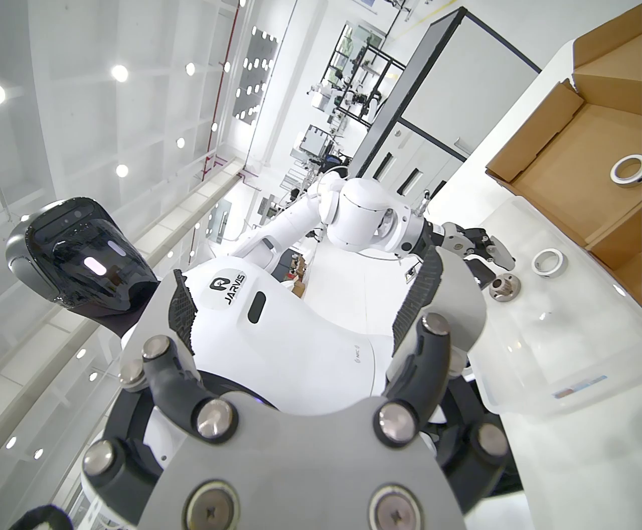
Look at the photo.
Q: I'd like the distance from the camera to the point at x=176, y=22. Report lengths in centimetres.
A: It's about 366.4 centimetres away.
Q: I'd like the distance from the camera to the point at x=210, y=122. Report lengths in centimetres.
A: It's about 550.4 centimetres away.
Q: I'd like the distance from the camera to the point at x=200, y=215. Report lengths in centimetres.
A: It's about 532.8 centimetres away.
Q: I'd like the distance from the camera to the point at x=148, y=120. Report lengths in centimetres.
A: It's about 403.0 centimetres away.
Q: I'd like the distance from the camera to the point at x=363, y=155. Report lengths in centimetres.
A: It's about 105.0 centimetres away.
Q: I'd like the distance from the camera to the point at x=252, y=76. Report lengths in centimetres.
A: It's about 515.7 centimetres away.
